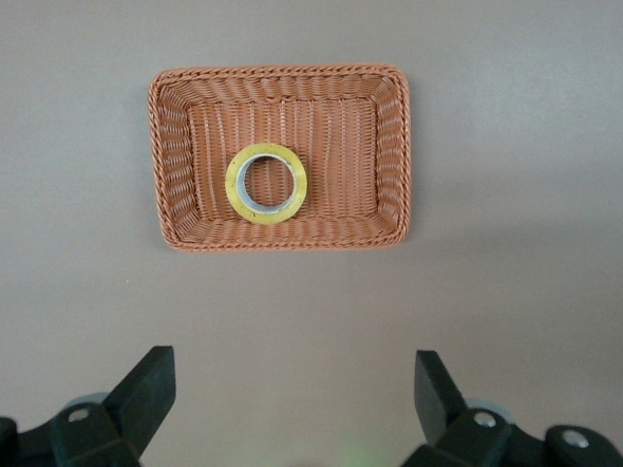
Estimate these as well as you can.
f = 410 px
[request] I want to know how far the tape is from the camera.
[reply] About 57 cm
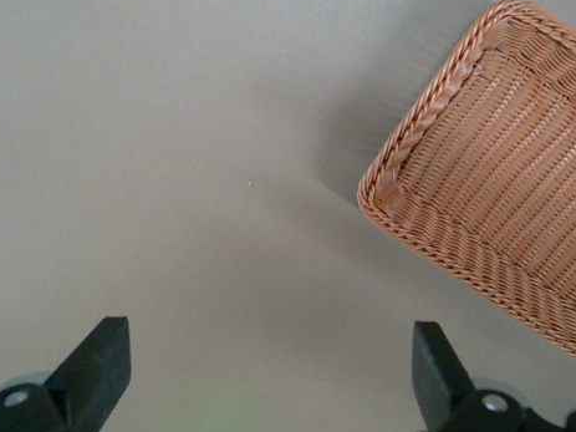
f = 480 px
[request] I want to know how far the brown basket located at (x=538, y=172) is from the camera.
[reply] About 51 cm
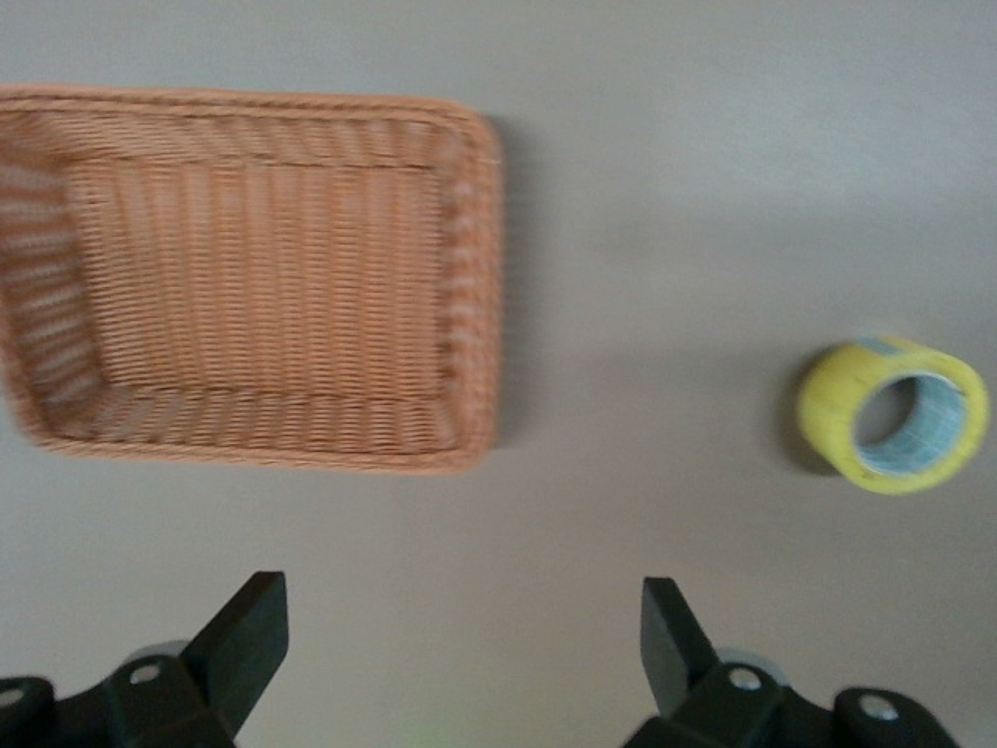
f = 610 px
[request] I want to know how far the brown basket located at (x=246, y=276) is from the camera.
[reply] About 45 cm
